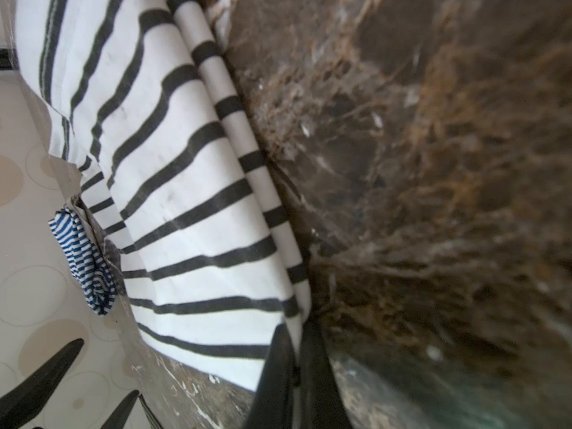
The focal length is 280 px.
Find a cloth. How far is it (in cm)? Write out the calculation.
Position in the image: (90, 269)
Opposite edges: (57, 210), (111, 308)
Size in the image = √((111 − 57)² + (308 − 210)²) = 112 px
Real size ≈ 14.9 cm
Depth = focal length × real size / size in the image = 280 × 14.9 / 112 = 37.2 cm
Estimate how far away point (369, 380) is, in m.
0.088
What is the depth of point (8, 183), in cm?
55.0
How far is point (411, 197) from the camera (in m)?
0.062
